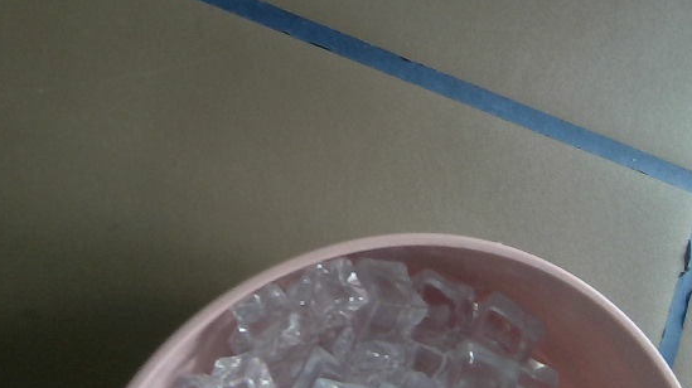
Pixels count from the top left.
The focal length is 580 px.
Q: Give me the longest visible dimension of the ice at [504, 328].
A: close to 26 millimeters
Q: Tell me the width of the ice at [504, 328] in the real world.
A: I'd put it at 19 millimeters.
